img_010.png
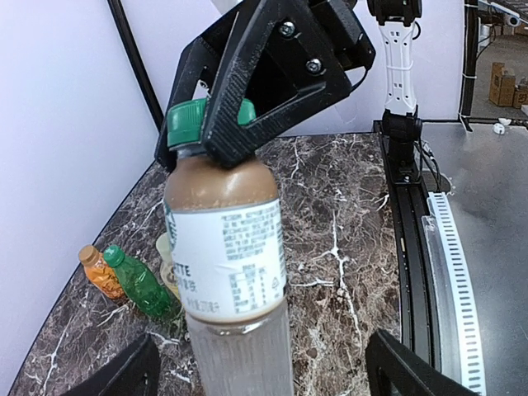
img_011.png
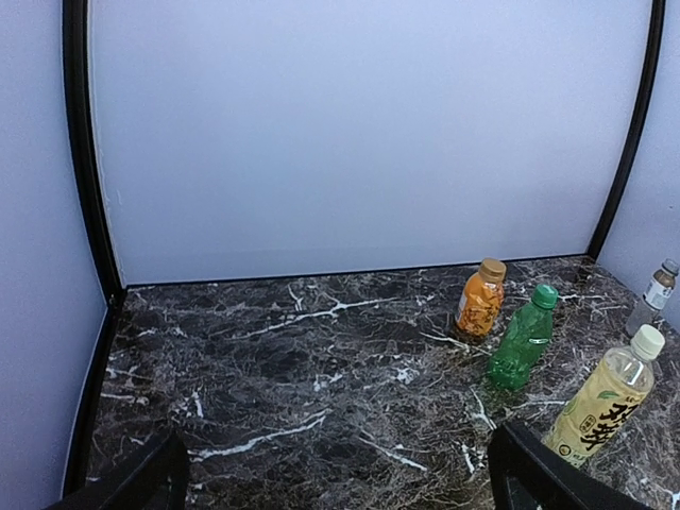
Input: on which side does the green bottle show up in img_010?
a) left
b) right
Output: a) left
